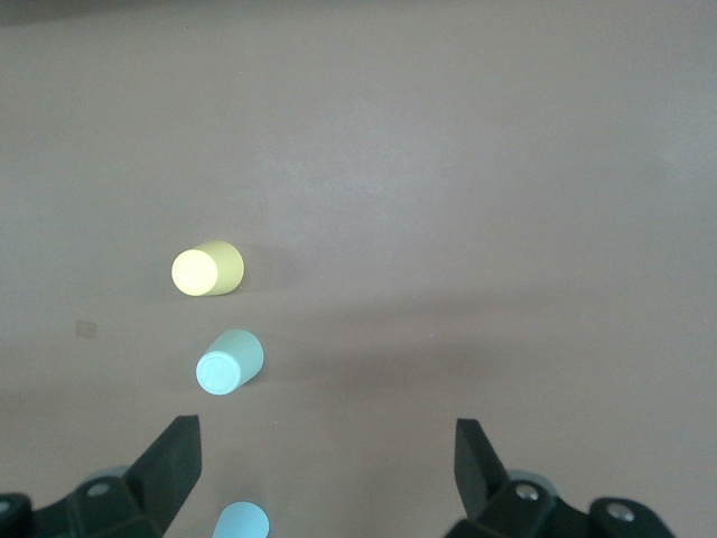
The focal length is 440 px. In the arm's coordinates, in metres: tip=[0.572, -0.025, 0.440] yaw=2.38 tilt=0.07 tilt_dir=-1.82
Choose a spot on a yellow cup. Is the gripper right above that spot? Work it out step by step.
Yellow cup: pixel (207, 269)
Where the gripper would land: (361, 295)
Offset right in the image ≈ -0.183 m
Offset up in the image ≈ 0.043 m
Image right, in the arm's axes = (cos(yaw), sin(yaw)) = (cos(2.38), sin(2.38)) = (-0.724, 0.690)
Image up, in the arm's axes = (-sin(yaw), cos(yaw)) = (-0.690, -0.724)
Move = offset right · image right + offset up · image up = -0.183 · (-0.724, 0.690) + 0.043 · (-0.690, -0.724) = (0.103, -0.157) m
Target = tip + move = (0.572, -0.025) + (0.103, -0.157) = (0.675, -0.182) m
Distance to move = √(0.103² + (-0.157)²) = 0.188 m
Lined up (within 0.02 m)? 0.188 ≥ 0.02, so no
